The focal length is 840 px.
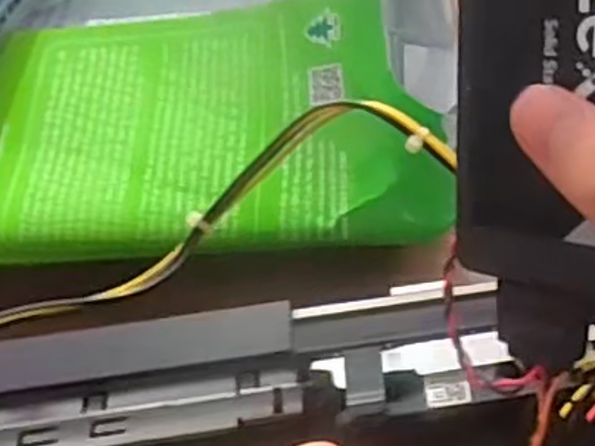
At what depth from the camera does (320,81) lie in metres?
0.349

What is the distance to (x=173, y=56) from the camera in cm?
38.1

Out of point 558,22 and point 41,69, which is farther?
point 41,69

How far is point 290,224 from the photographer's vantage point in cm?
34.0

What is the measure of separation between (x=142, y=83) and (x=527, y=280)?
0.759ft

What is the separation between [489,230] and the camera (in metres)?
0.200

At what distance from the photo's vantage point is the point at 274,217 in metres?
0.343

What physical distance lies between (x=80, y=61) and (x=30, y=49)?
2.4 cm

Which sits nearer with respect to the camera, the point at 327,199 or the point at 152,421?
the point at 152,421

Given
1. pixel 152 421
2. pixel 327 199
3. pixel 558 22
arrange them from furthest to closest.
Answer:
1. pixel 327 199
2. pixel 152 421
3. pixel 558 22

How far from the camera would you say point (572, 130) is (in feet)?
0.549

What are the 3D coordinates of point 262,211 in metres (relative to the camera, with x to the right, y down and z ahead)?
(-0.012, -0.005, 0.344)

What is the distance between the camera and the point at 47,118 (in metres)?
0.381

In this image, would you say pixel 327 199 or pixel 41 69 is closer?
pixel 327 199

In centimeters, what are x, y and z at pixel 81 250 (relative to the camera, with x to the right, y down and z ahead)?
(-8.3, 1.0, 36.0)

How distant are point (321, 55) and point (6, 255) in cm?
14.8

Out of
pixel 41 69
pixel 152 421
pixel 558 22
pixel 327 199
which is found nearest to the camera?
pixel 558 22

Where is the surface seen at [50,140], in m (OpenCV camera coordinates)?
(-0.100, -0.035, 0.376)

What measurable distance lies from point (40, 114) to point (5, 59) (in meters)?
0.033

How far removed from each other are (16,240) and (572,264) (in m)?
0.242

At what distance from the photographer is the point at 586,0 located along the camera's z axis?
0.170 metres

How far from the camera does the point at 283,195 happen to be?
0.345 meters

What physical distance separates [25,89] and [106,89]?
35 millimetres
